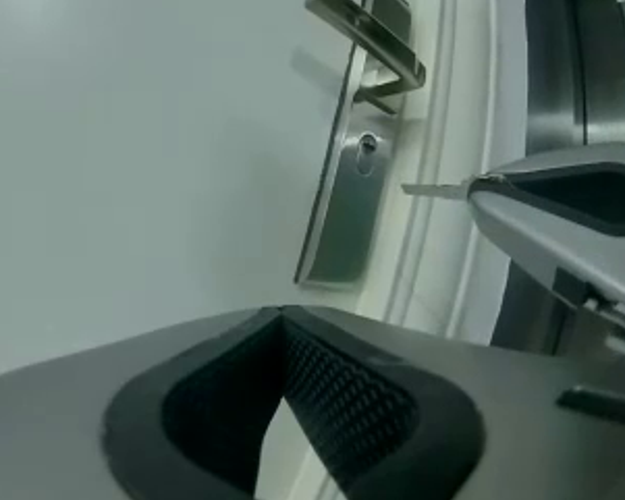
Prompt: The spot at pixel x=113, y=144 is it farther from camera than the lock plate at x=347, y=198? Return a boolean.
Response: false

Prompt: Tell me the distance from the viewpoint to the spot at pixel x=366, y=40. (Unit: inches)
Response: It's 7.8 in away.

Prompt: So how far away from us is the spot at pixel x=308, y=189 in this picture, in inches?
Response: 10.5 in from the camera.

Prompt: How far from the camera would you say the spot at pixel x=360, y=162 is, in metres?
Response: Estimated at 0.281 m.

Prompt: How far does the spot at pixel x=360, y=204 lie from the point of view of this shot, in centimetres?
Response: Looks like 29.1 cm.

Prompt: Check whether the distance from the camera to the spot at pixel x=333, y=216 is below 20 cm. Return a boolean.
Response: false

